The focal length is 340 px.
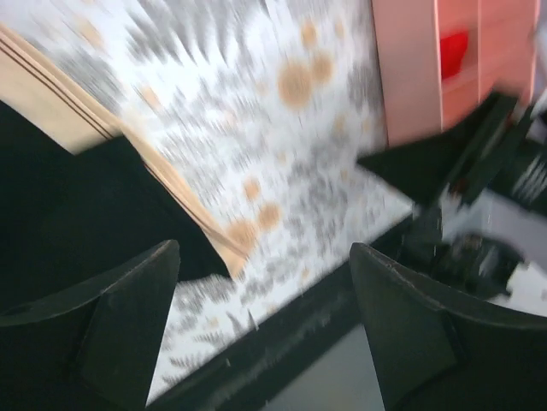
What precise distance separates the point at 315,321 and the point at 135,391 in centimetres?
37.2

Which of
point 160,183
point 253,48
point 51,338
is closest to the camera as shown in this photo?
point 51,338

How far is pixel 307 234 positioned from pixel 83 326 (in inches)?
13.49

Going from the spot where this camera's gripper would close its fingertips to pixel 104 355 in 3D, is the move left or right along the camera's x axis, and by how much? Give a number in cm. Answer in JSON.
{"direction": "left", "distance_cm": 4.0}

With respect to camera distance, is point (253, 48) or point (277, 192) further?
point (277, 192)

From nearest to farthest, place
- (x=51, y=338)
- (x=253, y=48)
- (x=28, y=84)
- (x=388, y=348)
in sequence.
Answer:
(x=51, y=338)
(x=388, y=348)
(x=28, y=84)
(x=253, y=48)

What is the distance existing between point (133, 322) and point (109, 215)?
18.5 cm

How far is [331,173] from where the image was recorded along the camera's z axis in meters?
0.406

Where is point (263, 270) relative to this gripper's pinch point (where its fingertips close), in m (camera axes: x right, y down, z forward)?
(-0.002, 0.051, 0.229)

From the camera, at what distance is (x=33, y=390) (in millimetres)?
62

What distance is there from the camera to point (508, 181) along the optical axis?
255mm

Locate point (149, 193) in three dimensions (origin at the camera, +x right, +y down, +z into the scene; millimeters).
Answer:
(-99, -12, 280)

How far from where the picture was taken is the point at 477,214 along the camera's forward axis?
2.132 ft

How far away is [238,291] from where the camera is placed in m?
0.366

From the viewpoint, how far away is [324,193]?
0.406 m

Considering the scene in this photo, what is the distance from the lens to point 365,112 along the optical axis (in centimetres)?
41.7

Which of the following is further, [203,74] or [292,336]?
[292,336]

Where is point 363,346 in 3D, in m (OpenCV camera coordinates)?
(0.152, 0.216, 0.524)

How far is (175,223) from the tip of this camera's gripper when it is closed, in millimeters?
165

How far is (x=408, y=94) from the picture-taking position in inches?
15.29

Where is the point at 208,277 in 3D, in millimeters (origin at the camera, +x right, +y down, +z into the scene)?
(-60, 70, 341)

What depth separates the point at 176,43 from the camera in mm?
277

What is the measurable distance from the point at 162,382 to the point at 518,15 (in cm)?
62.5

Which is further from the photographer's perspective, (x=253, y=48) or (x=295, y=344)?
(x=295, y=344)

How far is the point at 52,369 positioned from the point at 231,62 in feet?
0.961

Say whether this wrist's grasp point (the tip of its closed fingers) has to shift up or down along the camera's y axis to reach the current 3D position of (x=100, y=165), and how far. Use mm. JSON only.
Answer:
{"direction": "up", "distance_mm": 51}

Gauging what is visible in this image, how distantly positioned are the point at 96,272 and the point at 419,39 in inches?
15.02
